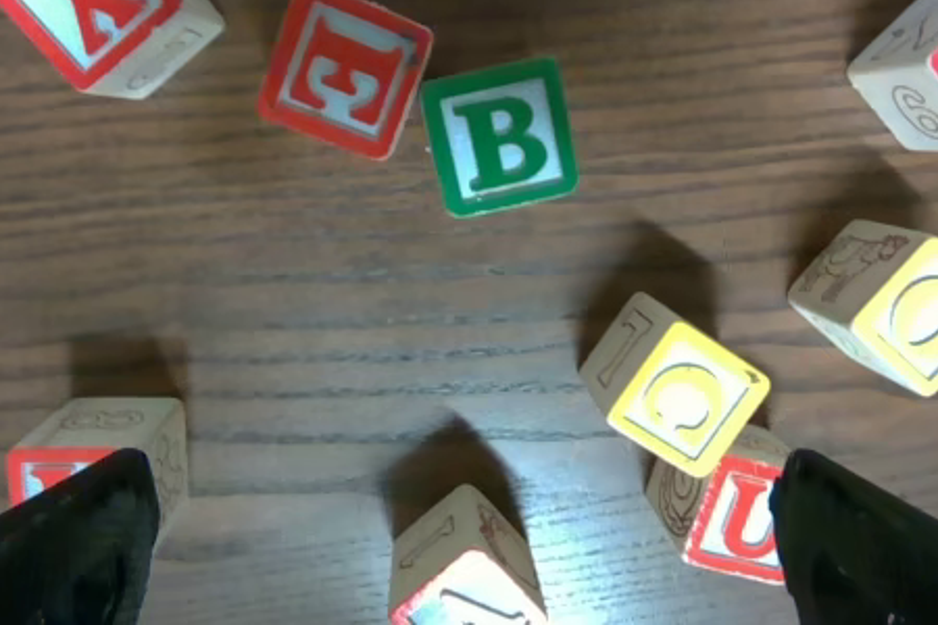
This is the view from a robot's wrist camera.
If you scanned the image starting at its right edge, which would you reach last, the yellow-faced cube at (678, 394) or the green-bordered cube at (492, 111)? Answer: The green-bordered cube
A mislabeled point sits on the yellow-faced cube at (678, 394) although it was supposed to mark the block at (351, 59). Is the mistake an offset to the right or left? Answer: Right
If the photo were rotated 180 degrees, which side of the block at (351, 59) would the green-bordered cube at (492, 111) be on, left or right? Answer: Left
